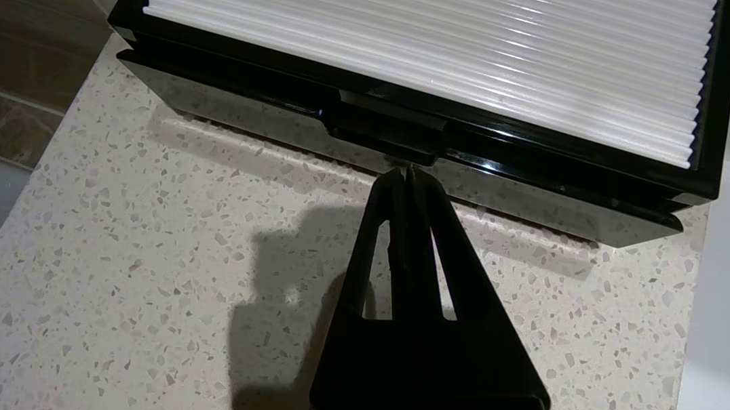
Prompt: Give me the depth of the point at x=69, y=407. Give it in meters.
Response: 0.19

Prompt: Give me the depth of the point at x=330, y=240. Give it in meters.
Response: 0.21

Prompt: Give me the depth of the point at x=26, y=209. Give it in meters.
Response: 0.22

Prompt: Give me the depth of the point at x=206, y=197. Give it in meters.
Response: 0.21

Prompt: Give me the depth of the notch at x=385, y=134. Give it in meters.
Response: 0.17

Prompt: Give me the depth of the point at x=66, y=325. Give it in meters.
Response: 0.20

